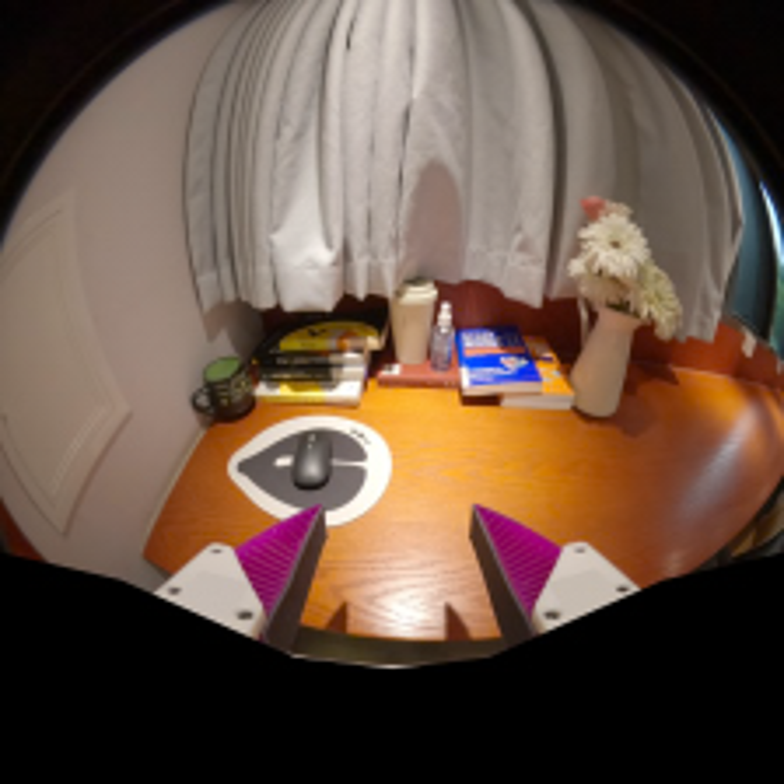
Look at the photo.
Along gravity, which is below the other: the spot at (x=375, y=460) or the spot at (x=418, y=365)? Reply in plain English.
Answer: The one that's lower is the spot at (x=375, y=460).
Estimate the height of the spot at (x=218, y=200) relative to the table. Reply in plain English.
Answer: Measured up from the table, the spot at (x=218, y=200) is at 0.396 m.
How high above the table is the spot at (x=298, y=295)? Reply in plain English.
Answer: The spot at (x=298, y=295) is 0.218 m above the table.
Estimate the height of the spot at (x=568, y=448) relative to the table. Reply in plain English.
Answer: The spot at (x=568, y=448) is 0.000 m above the table.
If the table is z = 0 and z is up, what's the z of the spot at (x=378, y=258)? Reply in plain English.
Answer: The spot at (x=378, y=258) is 0.253 m above the table.
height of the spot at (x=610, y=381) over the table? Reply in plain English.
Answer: Measured up from the table, the spot at (x=610, y=381) is at 0.079 m.
